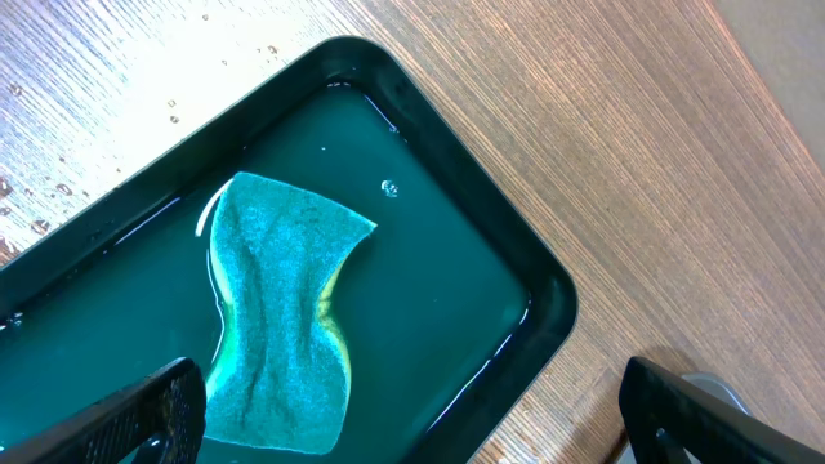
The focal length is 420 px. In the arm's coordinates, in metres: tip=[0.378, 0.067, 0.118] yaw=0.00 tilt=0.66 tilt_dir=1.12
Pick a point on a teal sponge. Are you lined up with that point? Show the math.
Teal sponge: pixel (288, 233)
Spot straight below the gripper: (341, 334)
Offset right in the picture ≈ -0.025 m
Offset up in the picture ≈ 0.044 m
Picture right, in the arm's axes = (cos(yaw), sin(yaw)) = (cos(0.00), sin(0.00)) = (1.000, 0.000)
Picture up, in the arm's axes = (-sin(yaw), cos(yaw)) = (0.000, 1.000)
Move = offset right × picture right + offset up × picture up = -0.025 × (1.000, 0.000) + 0.044 × (0.000, 1.000) = (-0.025, 0.044) m
Target = tip + move = (0.378, 0.067) + (-0.025, 0.044) = (0.353, 0.111) m
Length of the move = √((-0.025)² + 0.044²) = 0.051 m
Lined up (within 0.02 m)? 0.051 ≥ 0.02, so no
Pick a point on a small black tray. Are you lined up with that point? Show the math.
Small black tray: pixel (348, 59)
Spot straight below the gripper: (341, 334)
Offset right in the picture ≈ 0.000 m
Offset up in the picture ≈ 0.134 m
Picture right, in the arm's axes = (cos(yaw), sin(yaw)) = (cos(0.00), sin(0.00)) = (1.000, 0.000)
Picture up, in the arm's axes = (-sin(yaw), cos(yaw)) = (0.000, 1.000)
Move = offset right × picture right + offset up × picture up = 0.000 × (1.000, 0.000) + 0.134 × (0.000, 1.000) = (0.000, 0.134) m
Target = tip + move = (0.378, 0.067) + (0.000, 0.134) = (0.378, 0.201) m
Length of the move = √(0.000² + 0.134²) = 0.134 m
Lined up (within 0.02 m)? 0.134 ≥ 0.02, so no
